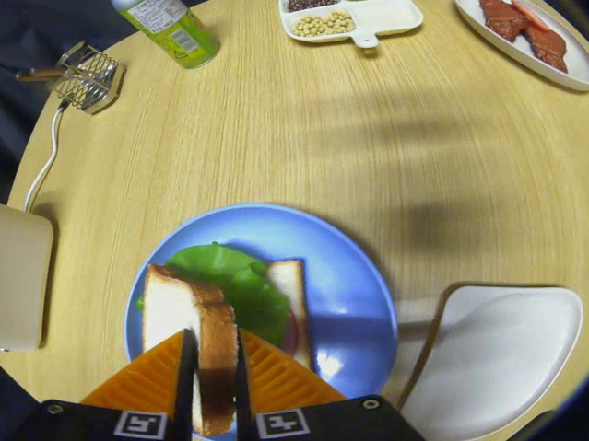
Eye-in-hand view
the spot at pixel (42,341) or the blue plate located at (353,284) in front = the blue plate located at (353,284)
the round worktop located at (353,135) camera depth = 9.0 inches
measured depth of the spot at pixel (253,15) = 12.7 inches
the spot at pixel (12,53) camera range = 18.4 inches
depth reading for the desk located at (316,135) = 9.4 inches
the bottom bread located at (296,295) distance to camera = 7.5 inches
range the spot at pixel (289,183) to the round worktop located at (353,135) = 2.6 inches
